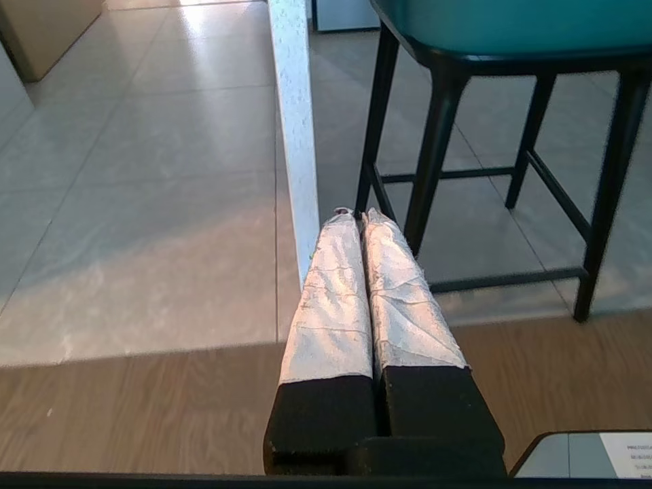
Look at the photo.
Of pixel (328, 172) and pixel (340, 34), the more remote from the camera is pixel (340, 34).
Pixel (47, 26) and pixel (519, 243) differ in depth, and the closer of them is pixel (519, 243).
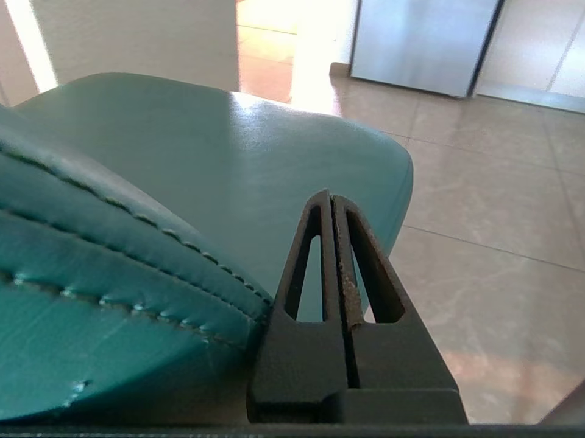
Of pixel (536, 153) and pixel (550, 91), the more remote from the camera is pixel (550, 91).
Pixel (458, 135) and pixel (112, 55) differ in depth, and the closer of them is pixel (112, 55).
